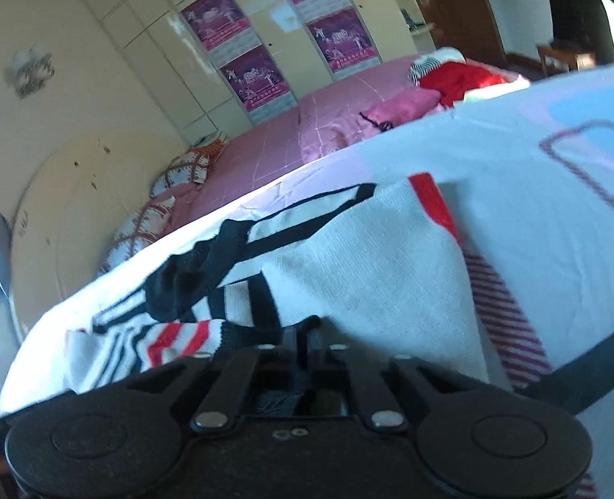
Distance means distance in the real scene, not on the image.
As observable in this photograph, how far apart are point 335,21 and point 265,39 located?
56.9cm

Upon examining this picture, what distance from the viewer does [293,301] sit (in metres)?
0.20

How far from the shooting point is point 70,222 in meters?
1.09

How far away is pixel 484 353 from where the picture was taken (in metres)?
0.12

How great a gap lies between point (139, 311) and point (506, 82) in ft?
4.09

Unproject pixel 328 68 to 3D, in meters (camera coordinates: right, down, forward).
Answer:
(0.176, -1.471, 2.103)

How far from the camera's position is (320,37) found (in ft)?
6.32

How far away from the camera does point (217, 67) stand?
202.3 cm

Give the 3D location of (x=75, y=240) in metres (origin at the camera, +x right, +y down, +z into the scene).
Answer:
(-1.084, -0.056, 1.096)

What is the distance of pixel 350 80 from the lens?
158.9 cm

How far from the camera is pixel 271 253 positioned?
0.26 m

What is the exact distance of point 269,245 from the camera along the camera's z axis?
268 mm

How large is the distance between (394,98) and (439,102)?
174 mm

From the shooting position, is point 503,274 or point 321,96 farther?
point 321,96

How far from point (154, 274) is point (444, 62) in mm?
1370

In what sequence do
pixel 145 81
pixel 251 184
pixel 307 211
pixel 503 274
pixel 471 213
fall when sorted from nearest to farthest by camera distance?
pixel 503 274, pixel 471 213, pixel 307 211, pixel 251 184, pixel 145 81

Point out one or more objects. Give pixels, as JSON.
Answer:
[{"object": "sweater", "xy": [369, 267]}]

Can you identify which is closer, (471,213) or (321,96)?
(471,213)
